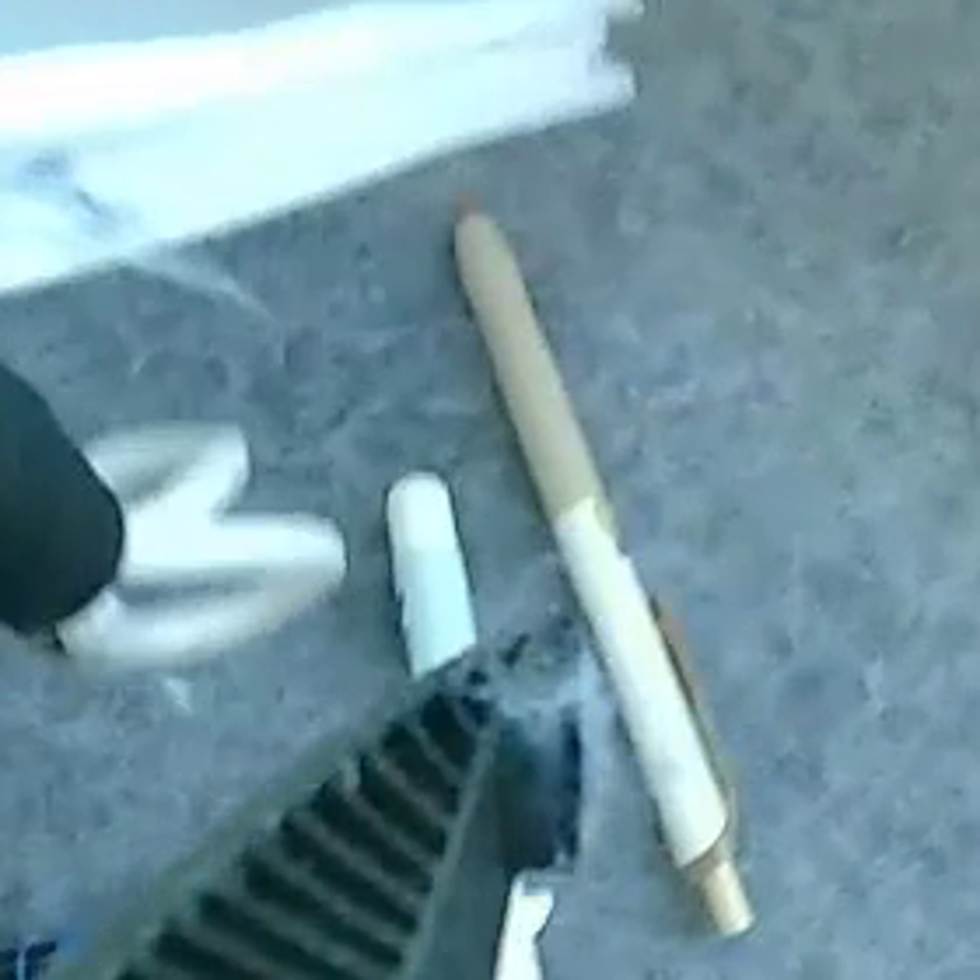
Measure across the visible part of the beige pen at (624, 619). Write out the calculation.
Physical size ≈ 13.9 cm
Opposite edges: (474, 212), (739, 932)
Size in the image = √((739 − 474)² + (932 − 212)²) = 767 px
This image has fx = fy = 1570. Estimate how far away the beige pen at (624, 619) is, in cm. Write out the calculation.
Distance = focal length × physical size / size in the image = 1570 × 13.9 / 767 = 28.5 cm
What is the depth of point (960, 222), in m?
0.323
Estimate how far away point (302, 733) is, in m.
0.265
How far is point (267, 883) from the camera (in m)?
0.096
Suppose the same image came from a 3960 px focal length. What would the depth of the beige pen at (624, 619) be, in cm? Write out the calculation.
Distance = focal length × physical size / size in the image = 3960 × 13.9 / 767 = 71.8 cm
